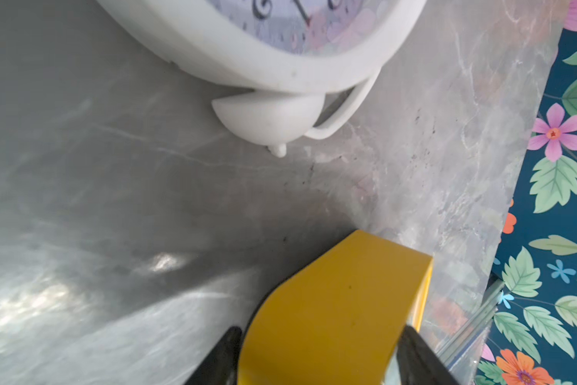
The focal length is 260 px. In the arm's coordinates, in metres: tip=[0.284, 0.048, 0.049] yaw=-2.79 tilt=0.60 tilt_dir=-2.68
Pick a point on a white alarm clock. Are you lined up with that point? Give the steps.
White alarm clock: pixel (298, 34)
Going straight down, the gripper lands at: (269, 278)
Error right in the image ≈ -0.001 m
Error up in the image ≈ 0.092 m
Image right, in the arm's axes = (cos(yaw), sin(yaw)) = (cos(-2.79), sin(-2.79)) = (-0.939, -0.344)
Image up, in the arm's axes = (-sin(yaw), cos(yaw)) = (0.344, -0.939)
Move = error right * image right + error up * image up = -0.001 * (-0.939, -0.344) + 0.092 * (0.344, -0.939) = (0.033, -0.086) m
Goal = tip + move = (0.284, 0.048) + (0.033, -0.086) = (0.317, -0.038) m
Length of the move = sqrt(0.033^2 + (-0.086)^2) = 0.092 m
Lined up (within 0.02 m)? 0.092 >= 0.02, so no
